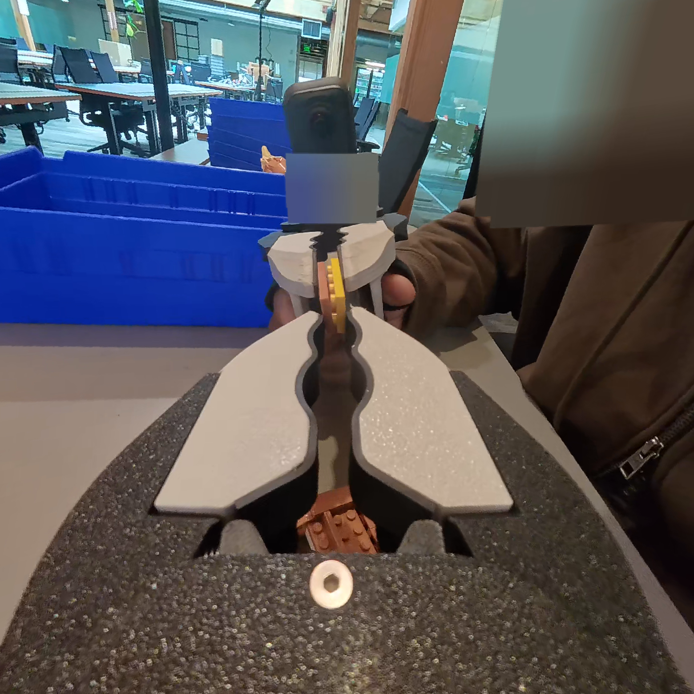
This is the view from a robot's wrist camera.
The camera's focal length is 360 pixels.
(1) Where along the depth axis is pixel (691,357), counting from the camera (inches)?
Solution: 8.6 inches
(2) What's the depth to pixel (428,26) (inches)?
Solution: 54.7 inches
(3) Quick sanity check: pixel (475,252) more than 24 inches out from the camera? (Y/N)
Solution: N
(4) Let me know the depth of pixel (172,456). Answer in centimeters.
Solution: 7.2 centimeters
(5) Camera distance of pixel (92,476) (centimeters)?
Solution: 20.2 centimeters
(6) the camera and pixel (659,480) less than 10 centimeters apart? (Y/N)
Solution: N
